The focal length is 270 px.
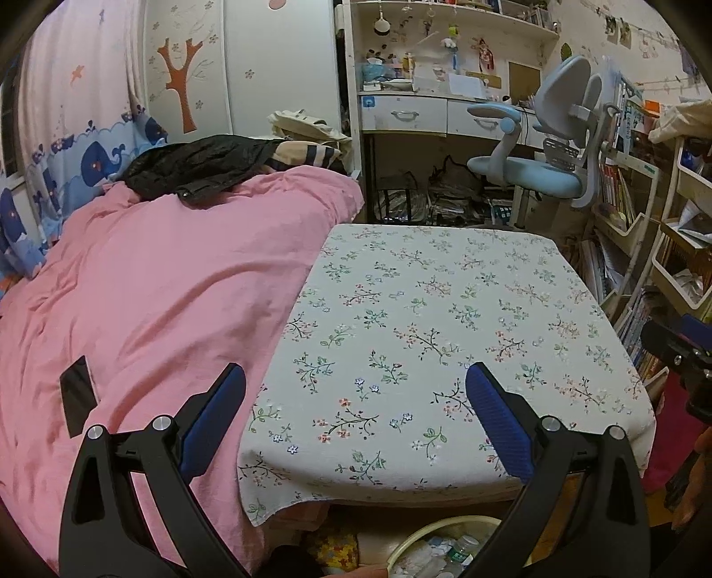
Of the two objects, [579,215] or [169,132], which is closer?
[579,215]

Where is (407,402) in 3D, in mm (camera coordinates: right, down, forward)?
(52, 109, 247)

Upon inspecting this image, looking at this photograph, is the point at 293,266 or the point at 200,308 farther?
the point at 293,266

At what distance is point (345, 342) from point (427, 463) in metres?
0.167

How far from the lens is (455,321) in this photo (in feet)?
1.109

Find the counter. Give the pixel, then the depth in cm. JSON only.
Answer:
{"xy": [445, 311], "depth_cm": 35.5}

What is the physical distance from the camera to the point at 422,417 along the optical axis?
232 millimetres

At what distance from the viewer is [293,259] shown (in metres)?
0.448

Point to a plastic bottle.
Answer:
(463, 548)

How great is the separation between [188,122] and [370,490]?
1679 millimetres

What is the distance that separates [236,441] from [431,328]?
0.255 m

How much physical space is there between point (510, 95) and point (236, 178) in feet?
5.758

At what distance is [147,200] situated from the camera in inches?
32.75

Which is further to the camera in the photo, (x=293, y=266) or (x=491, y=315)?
(x=293, y=266)

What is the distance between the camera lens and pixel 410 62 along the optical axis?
4.033ft

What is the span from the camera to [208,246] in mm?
400

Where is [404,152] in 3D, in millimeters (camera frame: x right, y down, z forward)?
(331, -888, 1610)

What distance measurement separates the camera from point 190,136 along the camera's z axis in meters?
1.138

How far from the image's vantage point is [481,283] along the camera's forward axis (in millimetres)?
398
